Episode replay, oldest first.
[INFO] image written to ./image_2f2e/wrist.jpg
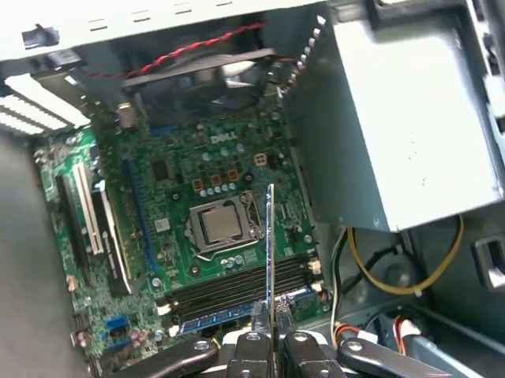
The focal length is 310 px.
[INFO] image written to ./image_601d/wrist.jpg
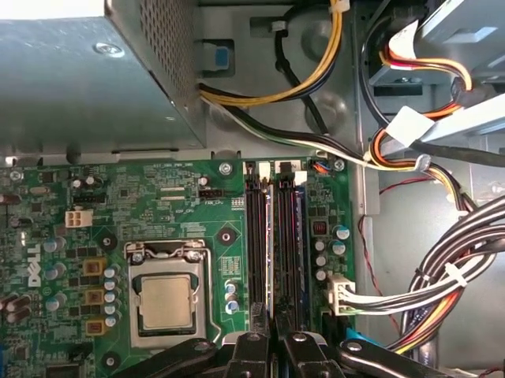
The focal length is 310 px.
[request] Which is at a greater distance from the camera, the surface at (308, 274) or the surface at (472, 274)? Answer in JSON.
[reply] {"answer": "surface at (308, 274)"}
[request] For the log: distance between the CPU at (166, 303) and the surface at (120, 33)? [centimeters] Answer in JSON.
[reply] {"answer_cm": 16.3}
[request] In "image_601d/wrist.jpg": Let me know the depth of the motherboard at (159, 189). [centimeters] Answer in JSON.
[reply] {"answer_cm": 20.0}
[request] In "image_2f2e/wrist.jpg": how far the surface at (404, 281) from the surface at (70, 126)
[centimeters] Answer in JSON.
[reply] {"answer_cm": 38.1}
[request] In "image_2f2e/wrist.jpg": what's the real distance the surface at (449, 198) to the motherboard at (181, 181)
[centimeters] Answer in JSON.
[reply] {"answer_cm": 22.8}
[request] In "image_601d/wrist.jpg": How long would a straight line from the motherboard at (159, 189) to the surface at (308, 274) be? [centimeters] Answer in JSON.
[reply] {"answer_cm": 10.8}
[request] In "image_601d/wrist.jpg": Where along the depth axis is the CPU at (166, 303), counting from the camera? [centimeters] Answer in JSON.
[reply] {"answer_cm": 19.1}
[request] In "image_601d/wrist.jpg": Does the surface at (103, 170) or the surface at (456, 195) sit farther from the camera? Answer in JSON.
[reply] {"answer": "surface at (103, 170)"}
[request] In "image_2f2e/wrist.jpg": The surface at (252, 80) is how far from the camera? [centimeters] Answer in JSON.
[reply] {"answer_cm": 23.4}
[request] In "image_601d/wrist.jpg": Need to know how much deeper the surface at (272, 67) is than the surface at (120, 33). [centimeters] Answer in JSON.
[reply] {"answer_cm": 14.8}
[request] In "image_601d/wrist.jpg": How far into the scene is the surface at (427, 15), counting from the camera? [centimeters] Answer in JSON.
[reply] {"answer_cm": 14.0}
